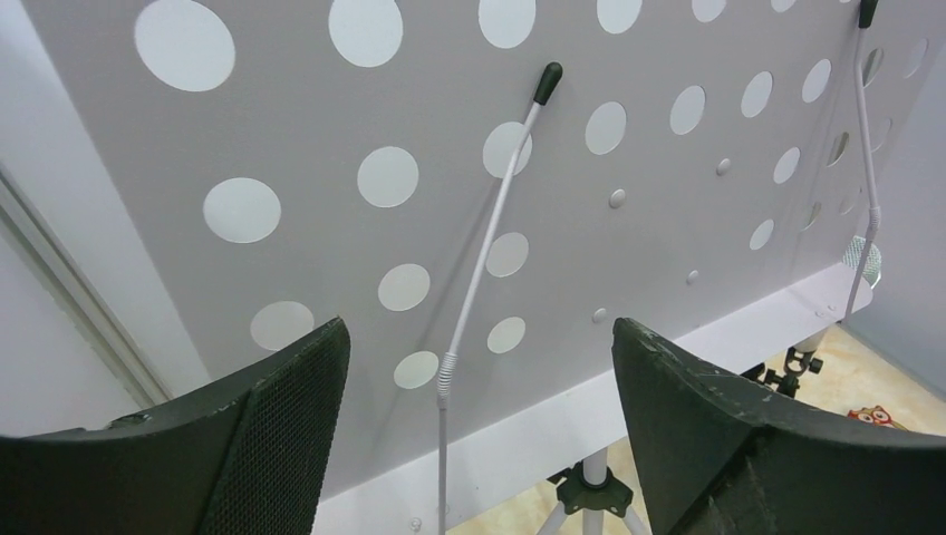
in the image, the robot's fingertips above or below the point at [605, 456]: above
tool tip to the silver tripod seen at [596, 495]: 32 cm
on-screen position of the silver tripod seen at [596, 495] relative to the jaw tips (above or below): below
